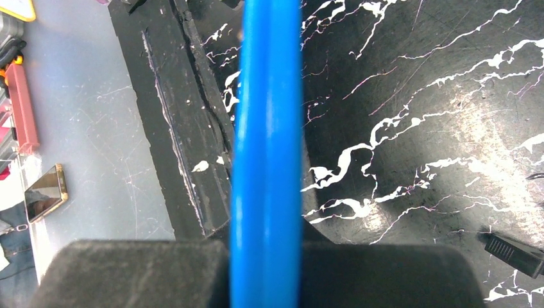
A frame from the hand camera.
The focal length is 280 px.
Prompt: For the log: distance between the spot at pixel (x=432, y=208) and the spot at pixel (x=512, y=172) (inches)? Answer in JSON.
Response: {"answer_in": 2.4}

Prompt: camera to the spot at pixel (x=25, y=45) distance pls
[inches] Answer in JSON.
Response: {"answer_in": 25.2}

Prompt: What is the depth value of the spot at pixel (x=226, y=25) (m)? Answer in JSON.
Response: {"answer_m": 0.340}

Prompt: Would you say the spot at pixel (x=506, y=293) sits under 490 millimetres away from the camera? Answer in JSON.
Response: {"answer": true}

